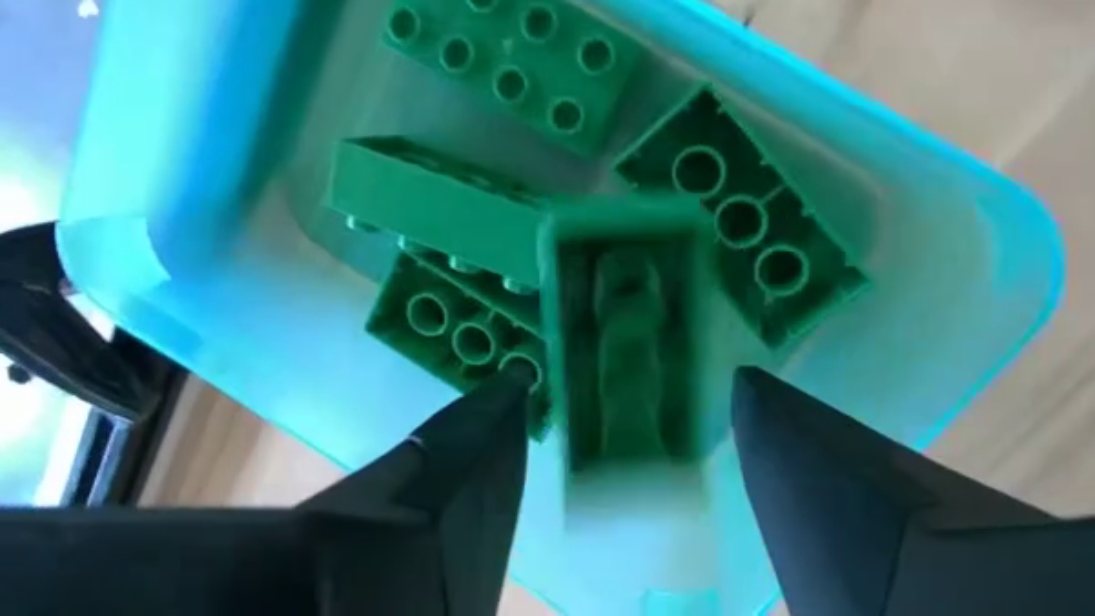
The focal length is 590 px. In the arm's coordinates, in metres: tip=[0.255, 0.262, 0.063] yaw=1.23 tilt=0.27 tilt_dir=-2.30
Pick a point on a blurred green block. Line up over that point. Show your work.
Blurred green block: at (627, 370)
Going straight down, the gripper lands at: (647, 382)
Offset right in the image ≈ -0.004 m
Offset up in the image ≈ 0.002 m
Image right, in the arm's axes = (cos(yaw), sin(yaw)) = (cos(1.23), sin(1.23)) = (0.334, 0.942)
Image up, in the arm's axes = (-sin(yaw), cos(yaw)) = (-0.942, 0.334)
Move = offset right × image right + offset up × image up = -0.004 × (0.334, 0.942) + 0.002 × (-0.942, 0.334) = (-0.003, -0.003) m
New position = tip + move = (0.255, 0.262) + (-0.003, -0.003) = (0.252, 0.259) m
Length of the move = √((-0.003)² + (-0.003)²) = 0.004 m
Lined up before moving (within 0.02 m)? 0.004 < 0.02, so yes
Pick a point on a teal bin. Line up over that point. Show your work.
Teal bin: at (948, 250)
Going straight down, the gripper lands at: (647, 382)
Offset right in the image ≈ 0.071 m
Offset up in the image ≈ 0.018 m
Image right, in the arm's axes = (cos(yaw), sin(yaw)) = (cos(1.23), sin(1.23)) = (0.334, 0.942)
Image up, in the arm's axes = (-sin(yaw), cos(yaw)) = (-0.942, 0.334)
Move = offset right × image right + offset up × image up = 0.071 × (0.334, 0.942) + 0.018 × (-0.942, 0.334) = (0.007, 0.073) m
New position = tip + move = (0.255, 0.262) + (0.007, 0.073) = (0.262, 0.335) m
Length of the move = √(0.007² + 0.073²) = 0.073 m
Lined up before moving (within 0.02 m)? 0.073 ≥ 0.02, so no
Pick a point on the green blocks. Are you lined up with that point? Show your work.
Green blocks: at (511, 51)
Going straight down, the gripper lands at: (647, 382)
Offset right in the image ≈ -0.042 m
Offset up in the image ≈ 0.068 m
Image right, in the arm's axes = (cos(yaw), sin(yaw)) = (cos(1.23), sin(1.23)) = (0.334, 0.942)
Image up, in the arm's axes = (-sin(yaw), cos(yaw)) = (-0.942, 0.334)
Move = offset right × image right + offset up × image up = -0.042 × (0.334, 0.942) + 0.068 × (-0.942, 0.334) = (-0.078, -0.017) m
New position = tip + move = (0.255, 0.262) + (-0.078, -0.017) = (0.177, 0.245) m
Length of the move = √((-0.078)² + (-0.017)²) = 0.080 m
Lined up (within 0.02 m)? 0.080 ≥ 0.02, so no
